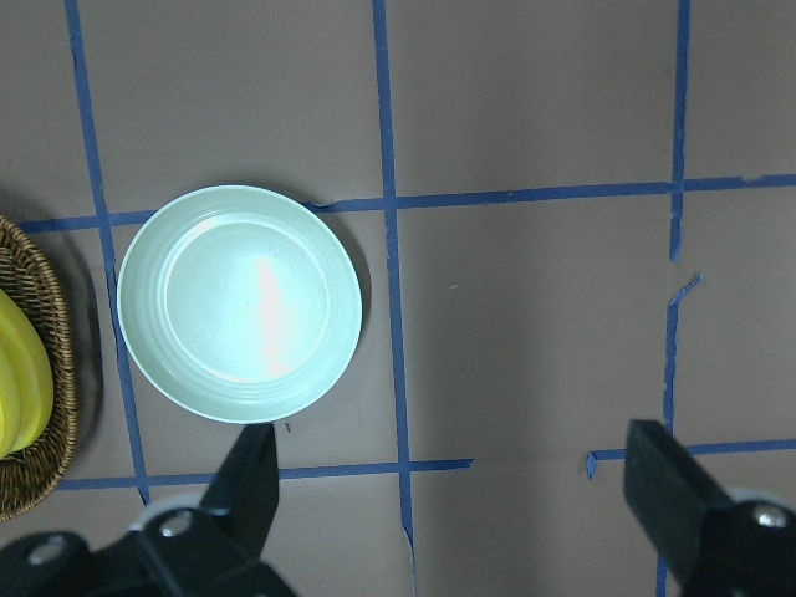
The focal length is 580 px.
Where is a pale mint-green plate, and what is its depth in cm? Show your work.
Location: (239, 297)
Endpoints: (152, 217), (326, 391)
Size in pixels = sqrt((326 - 152)^2 + (391 - 217)^2) = 246 px
Real size ≈ 19.9 cm
Depth = focal length * real size / size in pixels = 580 * 19.9 / 246 = 46.9 cm
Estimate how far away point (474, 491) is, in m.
0.531
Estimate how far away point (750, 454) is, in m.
0.528
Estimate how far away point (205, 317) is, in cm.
49.2
